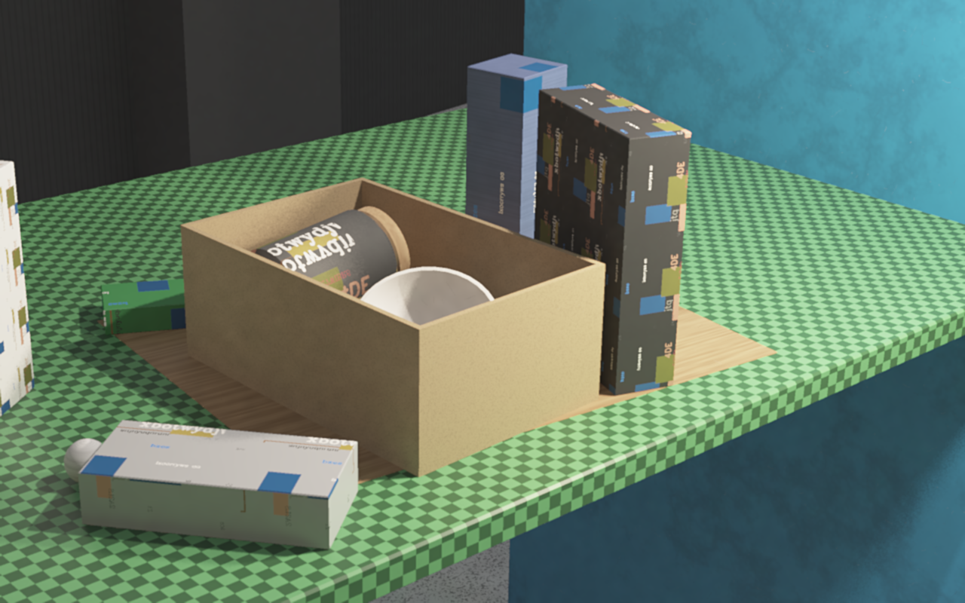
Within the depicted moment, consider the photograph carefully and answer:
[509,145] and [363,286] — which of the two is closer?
[363,286]

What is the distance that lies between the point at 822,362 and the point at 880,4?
548 millimetres

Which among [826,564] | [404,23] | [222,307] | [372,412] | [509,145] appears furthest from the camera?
[404,23]

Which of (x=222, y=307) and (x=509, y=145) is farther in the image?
(x=509, y=145)

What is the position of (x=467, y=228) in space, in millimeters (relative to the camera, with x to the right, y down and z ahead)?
(-13, -63, 1383)

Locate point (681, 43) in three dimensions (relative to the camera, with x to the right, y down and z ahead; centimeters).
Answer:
(24.9, -32.3, 200.3)

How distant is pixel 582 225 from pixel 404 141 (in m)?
0.707

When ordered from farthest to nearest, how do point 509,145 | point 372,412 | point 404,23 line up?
point 404,23
point 509,145
point 372,412

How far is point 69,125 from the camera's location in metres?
4.229

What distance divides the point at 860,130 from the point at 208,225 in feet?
2.705

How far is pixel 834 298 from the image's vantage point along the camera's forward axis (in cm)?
154.8

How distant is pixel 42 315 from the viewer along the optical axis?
1.471 metres

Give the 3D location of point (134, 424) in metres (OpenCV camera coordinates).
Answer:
(-0.256, 0.091, 1.176)

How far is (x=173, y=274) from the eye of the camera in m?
1.572

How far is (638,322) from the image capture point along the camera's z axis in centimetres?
131.5

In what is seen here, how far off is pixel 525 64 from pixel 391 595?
4.297ft

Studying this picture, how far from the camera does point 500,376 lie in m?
1.229

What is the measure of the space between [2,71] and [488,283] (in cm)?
295.9

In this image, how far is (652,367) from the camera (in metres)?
1.338

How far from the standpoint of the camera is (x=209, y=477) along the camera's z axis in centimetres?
110.4

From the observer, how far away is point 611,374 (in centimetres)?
133.3

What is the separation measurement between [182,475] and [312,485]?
0.299ft
